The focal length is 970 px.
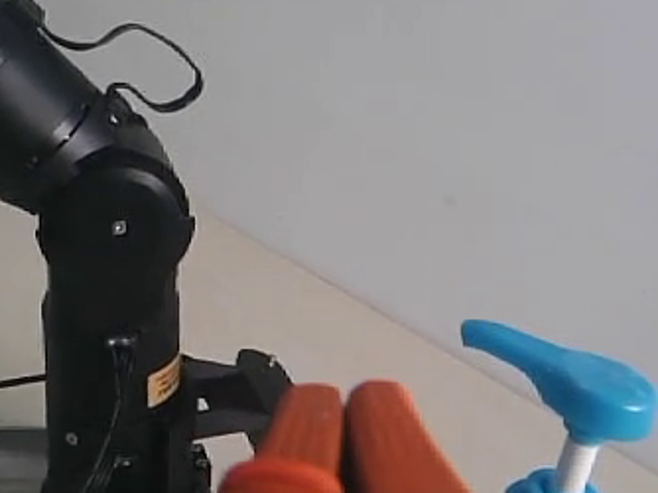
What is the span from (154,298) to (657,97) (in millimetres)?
402

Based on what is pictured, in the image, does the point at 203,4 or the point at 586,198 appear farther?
the point at 203,4

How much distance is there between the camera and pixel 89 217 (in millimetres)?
345

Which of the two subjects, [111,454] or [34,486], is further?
[34,486]

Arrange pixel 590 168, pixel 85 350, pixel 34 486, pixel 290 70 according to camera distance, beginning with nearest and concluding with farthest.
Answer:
pixel 85 350
pixel 34 486
pixel 590 168
pixel 290 70

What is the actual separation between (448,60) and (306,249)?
231 millimetres

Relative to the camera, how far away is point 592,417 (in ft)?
0.902

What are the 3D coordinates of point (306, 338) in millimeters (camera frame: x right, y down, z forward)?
(-18, 72, 771)

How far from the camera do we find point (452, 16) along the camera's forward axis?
2.312 ft

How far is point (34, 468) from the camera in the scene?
1.868 ft

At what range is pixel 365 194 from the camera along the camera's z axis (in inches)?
31.59

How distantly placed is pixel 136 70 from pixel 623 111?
485 mm

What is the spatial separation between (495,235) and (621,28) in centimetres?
18.4

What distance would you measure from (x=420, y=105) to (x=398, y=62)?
38mm

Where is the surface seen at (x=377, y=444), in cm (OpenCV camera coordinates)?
(0.5, 2.0, 10.0)

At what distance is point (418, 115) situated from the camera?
0.747 metres

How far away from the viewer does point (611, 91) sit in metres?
0.650

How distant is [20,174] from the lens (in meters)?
0.345

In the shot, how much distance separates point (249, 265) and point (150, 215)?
0.508 metres

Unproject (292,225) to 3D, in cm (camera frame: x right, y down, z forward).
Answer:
(-3.2, -1.9, 86.4)

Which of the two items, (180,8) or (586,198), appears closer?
(586,198)

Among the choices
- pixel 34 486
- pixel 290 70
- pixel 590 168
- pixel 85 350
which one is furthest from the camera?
pixel 290 70

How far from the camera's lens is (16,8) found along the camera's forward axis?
1.116 ft
